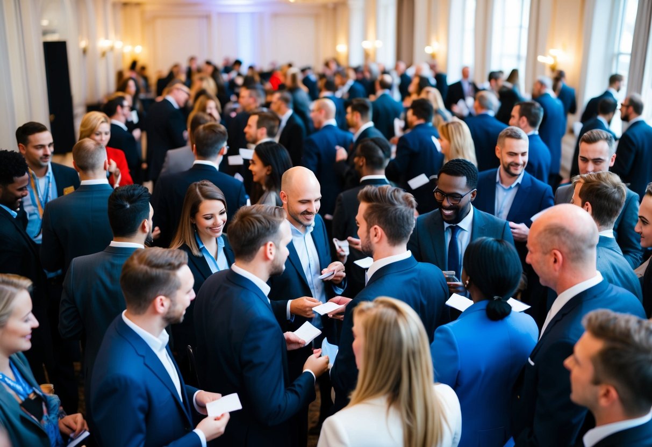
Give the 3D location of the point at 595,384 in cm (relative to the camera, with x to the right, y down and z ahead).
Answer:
(75, 45, 167)

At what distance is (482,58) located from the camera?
1291 cm

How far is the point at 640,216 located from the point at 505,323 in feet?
4.28

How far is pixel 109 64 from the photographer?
666 inches

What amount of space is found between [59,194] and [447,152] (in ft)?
10.0

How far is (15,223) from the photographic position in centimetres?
353

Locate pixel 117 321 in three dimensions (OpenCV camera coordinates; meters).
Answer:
(-0.74, 0.35, 2.12)

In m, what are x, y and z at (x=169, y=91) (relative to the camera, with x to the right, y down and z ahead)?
(-2.01, -1.70, 7.69)

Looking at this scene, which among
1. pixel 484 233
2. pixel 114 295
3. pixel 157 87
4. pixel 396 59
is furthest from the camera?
pixel 396 59

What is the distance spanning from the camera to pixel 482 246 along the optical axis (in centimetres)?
227

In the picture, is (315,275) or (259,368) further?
(315,275)

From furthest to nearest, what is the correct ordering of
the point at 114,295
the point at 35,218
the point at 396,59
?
the point at 396,59, the point at 35,218, the point at 114,295

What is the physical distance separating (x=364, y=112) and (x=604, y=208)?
3647 millimetres

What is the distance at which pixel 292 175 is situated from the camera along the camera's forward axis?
134 inches

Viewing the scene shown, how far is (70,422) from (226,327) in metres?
0.70

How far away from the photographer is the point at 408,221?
2596mm

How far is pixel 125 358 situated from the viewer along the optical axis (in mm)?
2012

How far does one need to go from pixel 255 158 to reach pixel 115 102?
2738 millimetres

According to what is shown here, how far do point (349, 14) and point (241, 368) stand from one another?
73.4 feet

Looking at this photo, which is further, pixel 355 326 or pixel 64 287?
pixel 64 287

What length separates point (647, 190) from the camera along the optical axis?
3135 millimetres

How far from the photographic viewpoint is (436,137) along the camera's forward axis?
5816mm
